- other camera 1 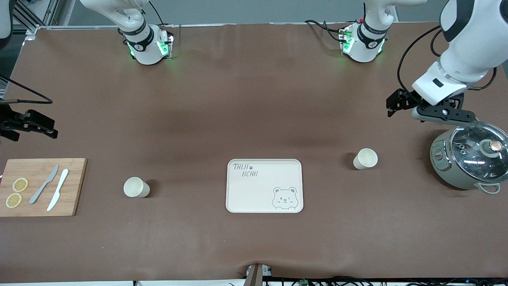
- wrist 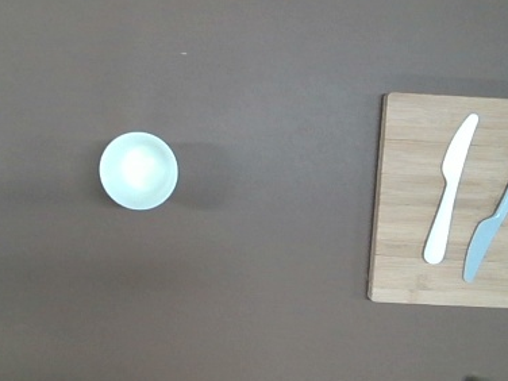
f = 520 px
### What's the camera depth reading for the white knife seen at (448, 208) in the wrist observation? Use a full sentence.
From where the picture was taken, the white knife seen at (448, 208) in the wrist observation is about 23.7 inches away.

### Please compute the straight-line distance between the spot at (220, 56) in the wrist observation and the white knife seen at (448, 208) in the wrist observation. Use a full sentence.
The straight-line distance between the spot at (220, 56) in the wrist observation and the white knife seen at (448, 208) in the wrist observation is 12.2 inches.

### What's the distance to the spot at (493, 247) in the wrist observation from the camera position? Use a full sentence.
The distance between the lens and the spot at (493, 247) in the wrist observation is 24.1 inches.

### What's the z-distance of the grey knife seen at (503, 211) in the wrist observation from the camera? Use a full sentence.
The range from the camera to the grey knife seen at (503, 211) in the wrist observation is 24.0 inches.

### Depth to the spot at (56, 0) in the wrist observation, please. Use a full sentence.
The spot at (56, 0) in the wrist observation lies at roughly 22.4 inches from the camera.

